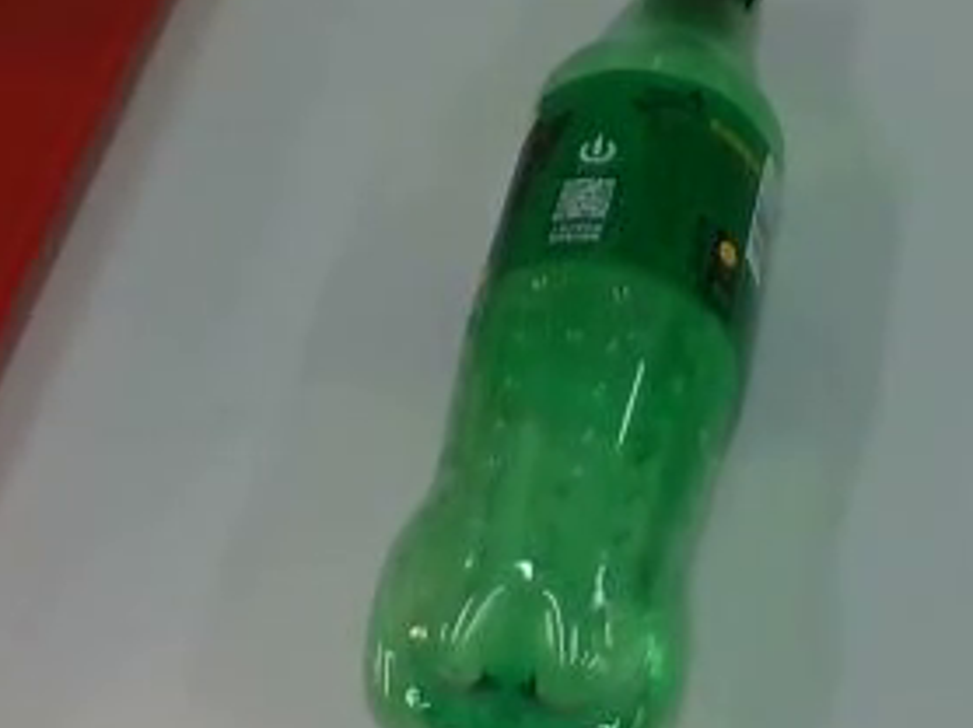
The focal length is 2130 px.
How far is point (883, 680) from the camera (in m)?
0.45
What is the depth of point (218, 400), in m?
0.50
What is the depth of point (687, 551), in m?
0.45
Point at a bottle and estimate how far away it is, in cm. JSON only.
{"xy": [526, 631], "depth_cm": 40.9}
